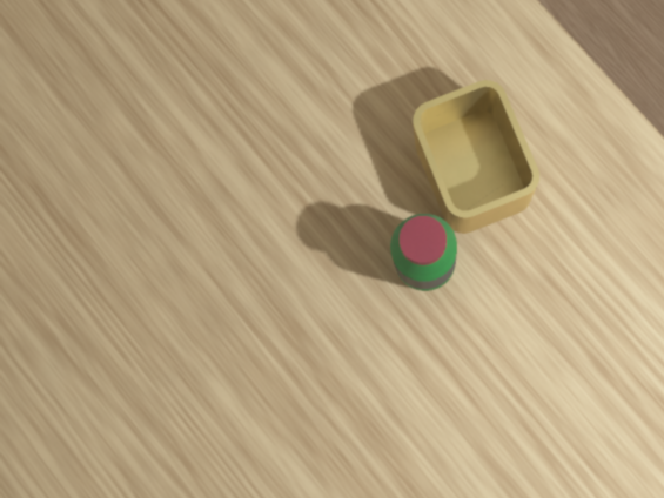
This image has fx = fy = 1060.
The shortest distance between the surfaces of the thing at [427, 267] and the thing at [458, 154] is 0.8 centimeters.
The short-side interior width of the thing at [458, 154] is 5.7 centimeters.
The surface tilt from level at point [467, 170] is 0 degrees.
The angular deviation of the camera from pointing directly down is 10 degrees.
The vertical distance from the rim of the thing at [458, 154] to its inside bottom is 5.9 centimeters.
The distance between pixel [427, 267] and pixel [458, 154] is 12.3 centimeters.
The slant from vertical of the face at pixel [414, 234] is 90 degrees.
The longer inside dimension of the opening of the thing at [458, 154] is 7.6 centimeters.
